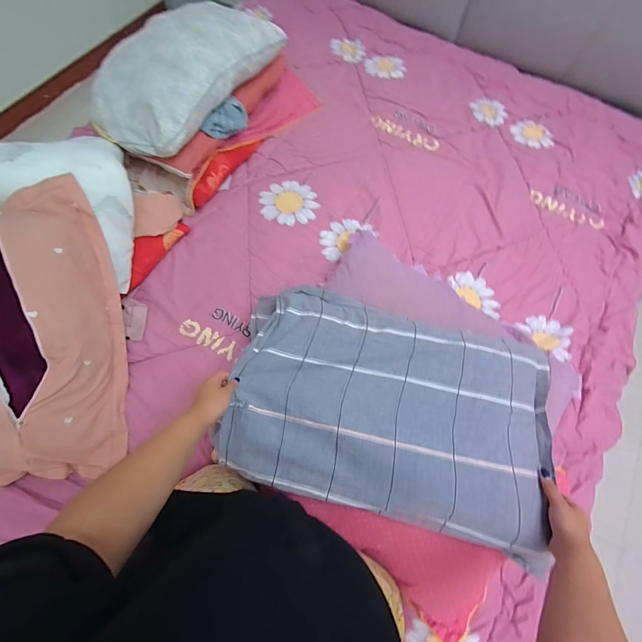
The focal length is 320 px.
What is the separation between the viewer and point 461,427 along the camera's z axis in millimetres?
567

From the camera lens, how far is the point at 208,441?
0.790 m

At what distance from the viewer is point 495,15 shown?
47.15 inches

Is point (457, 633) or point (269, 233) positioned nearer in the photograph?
point (457, 633)

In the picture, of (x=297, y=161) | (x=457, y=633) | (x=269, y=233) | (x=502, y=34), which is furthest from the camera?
(x=502, y=34)

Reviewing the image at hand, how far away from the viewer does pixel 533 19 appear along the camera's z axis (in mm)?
1176

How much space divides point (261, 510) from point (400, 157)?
1081mm

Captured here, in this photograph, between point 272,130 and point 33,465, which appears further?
point 272,130

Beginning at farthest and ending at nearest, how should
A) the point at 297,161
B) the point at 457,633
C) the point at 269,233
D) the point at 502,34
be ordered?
1. the point at 502,34
2. the point at 297,161
3. the point at 269,233
4. the point at 457,633

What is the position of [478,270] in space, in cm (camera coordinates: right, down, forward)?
(45.9, -14.7, 94.2)

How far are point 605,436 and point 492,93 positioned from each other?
1.211 metres

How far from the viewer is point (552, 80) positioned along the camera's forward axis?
125.8 cm

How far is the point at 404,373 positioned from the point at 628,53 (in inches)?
56.80

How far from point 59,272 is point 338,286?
1.976 ft

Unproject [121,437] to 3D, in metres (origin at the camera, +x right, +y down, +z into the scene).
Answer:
(-0.466, 0.273, 0.756)

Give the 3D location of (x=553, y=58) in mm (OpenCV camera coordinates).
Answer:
(875, -986, 1217)

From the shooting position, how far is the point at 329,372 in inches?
23.78

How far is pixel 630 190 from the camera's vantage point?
3.476 feet

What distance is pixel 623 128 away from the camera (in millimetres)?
1151

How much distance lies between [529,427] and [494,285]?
0.471 metres

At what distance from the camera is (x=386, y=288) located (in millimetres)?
748

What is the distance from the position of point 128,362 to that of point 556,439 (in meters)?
1.041

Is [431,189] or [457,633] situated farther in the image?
[431,189]
